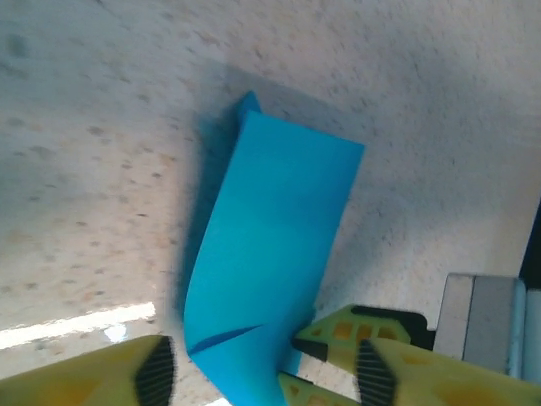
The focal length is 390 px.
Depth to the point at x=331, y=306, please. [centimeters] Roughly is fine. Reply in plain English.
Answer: I'd estimate 24 cm.
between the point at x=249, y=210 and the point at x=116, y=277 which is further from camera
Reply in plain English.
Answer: Probably the point at x=249, y=210.
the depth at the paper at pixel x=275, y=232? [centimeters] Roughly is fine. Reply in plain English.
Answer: The paper at pixel x=275, y=232 sits about 18 cm away.
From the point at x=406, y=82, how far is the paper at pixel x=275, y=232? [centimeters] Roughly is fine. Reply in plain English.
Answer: I'd say 14 cm.
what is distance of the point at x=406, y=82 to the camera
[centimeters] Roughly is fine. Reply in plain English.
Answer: 25 cm or so.
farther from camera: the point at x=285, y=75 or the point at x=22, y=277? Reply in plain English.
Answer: The point at x=285, y=75 is the farther one.
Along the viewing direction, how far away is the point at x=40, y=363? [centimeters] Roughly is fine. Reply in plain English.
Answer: 12 cm, roughly.
